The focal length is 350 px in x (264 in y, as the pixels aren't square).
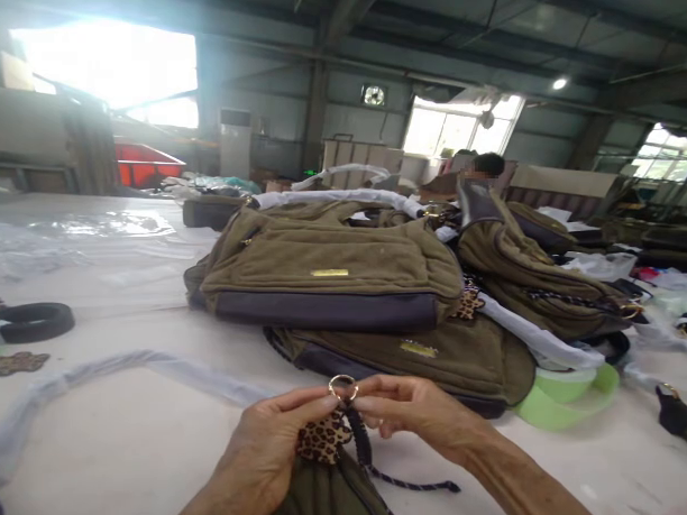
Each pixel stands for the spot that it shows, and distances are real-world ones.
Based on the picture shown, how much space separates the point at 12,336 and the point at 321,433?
46.4 cm

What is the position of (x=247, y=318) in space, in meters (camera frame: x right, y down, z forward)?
(-0.116, 0.097, 0.409)

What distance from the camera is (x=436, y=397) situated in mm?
296

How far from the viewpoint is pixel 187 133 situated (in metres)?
7.091

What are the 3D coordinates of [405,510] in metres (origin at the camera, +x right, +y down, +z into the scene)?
(0.053, 0.287, 0.276)

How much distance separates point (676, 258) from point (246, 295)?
1400 millimetres

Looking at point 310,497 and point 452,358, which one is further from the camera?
point 452,358

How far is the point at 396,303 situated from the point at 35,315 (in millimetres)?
513

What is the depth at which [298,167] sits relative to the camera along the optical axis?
813.2 centimetres

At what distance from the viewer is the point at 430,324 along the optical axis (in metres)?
0.386

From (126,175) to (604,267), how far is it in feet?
18.658

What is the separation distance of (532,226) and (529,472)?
1.211 metres

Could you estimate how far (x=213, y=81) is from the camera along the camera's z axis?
5936mm

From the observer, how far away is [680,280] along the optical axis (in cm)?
105.0

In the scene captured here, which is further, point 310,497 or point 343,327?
point 343,327

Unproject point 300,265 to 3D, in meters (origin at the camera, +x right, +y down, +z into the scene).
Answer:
(-0.056, 0.014, 0.449)

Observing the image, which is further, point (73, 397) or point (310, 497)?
point (73, 397)

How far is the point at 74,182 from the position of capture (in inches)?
80.03

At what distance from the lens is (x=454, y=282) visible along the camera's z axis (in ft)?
1.354

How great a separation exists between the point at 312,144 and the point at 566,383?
726.1 cm

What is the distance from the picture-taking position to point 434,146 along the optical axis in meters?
8.178
